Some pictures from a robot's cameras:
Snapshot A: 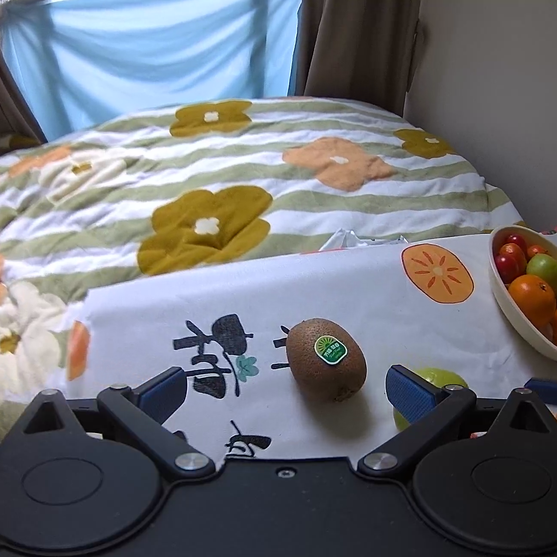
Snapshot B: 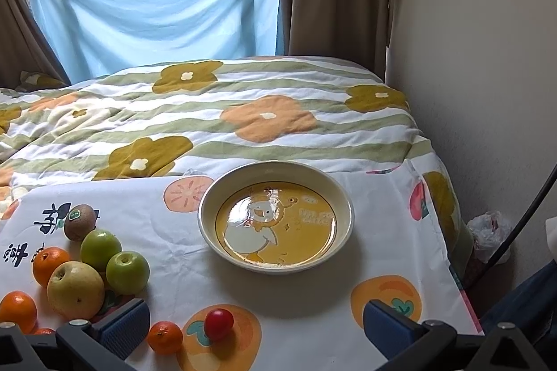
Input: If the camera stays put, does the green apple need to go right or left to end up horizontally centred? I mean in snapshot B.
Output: Right.
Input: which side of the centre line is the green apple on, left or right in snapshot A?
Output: Right.
